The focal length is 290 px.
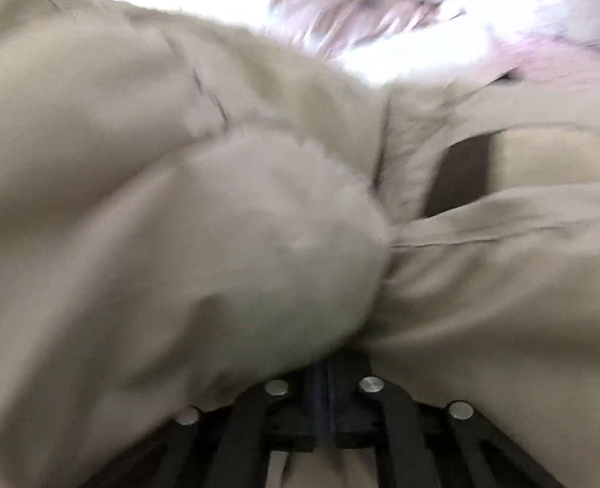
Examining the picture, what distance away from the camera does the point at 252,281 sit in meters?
0.071

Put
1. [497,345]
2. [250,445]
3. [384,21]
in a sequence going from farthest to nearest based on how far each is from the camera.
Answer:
[384,21] → [497,345] → [250,445]

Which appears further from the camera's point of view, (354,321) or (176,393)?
(354,321)

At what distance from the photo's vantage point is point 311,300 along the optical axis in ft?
0.266

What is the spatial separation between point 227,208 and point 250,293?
0.022 meters

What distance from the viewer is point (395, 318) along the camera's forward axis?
0.098m

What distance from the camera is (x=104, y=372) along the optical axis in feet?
0.168

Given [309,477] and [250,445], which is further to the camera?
[309,477]

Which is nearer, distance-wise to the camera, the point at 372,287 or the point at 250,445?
the point at 250,445

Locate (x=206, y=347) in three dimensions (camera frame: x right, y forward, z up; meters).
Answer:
(-0.025, 0.070, -0.027)

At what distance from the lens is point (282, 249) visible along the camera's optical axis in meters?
0.074

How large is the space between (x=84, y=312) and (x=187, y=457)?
0.131 ft

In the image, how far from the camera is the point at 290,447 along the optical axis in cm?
6.4

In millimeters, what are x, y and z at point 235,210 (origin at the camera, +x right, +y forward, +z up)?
(-16, 69, 8)

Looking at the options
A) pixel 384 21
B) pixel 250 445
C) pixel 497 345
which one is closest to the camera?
pixel 250 445

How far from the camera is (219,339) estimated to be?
0.071 metres

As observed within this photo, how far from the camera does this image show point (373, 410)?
66mm

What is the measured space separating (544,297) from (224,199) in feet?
0.315

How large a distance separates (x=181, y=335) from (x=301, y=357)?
0.126ft

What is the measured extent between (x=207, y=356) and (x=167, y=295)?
2.1cm

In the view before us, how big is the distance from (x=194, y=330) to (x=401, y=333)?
0.069 meters

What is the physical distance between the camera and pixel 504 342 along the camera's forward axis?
7.3 centimetres

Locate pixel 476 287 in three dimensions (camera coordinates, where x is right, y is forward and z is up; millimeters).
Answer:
(58, 82, -14)
